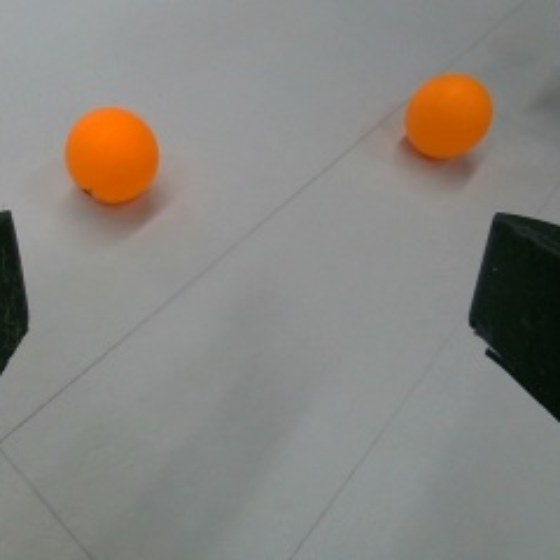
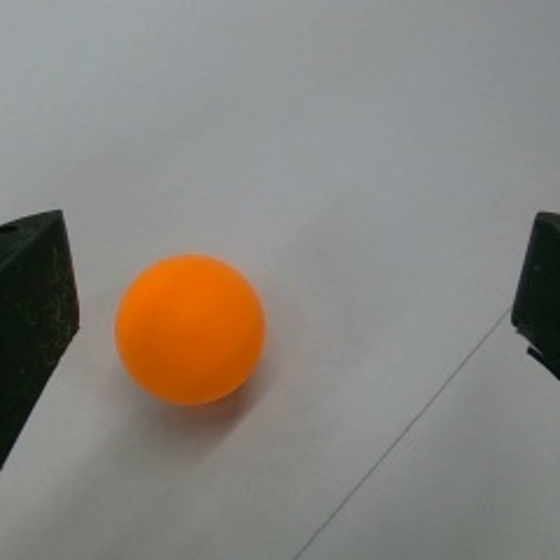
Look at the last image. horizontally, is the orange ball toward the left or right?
Left.

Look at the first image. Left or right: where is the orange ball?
Left.

